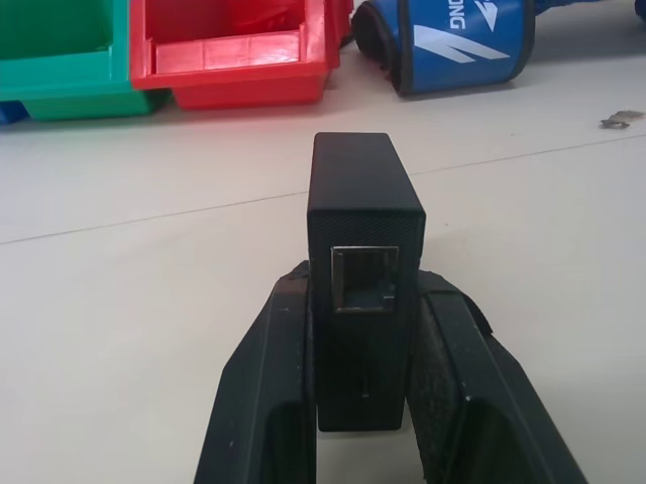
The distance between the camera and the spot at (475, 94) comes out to 26.0 centimeters.
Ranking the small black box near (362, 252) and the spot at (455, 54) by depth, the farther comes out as the spot at (455, 54).
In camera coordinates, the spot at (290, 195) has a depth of 19.2 centimeters.
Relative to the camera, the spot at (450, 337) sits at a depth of 6.6 centimeters.
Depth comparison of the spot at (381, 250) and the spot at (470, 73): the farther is the spot at (470, 73).
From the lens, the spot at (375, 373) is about 8.1 centimeters away.
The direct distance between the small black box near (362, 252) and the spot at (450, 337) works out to 2.0 centimeters.
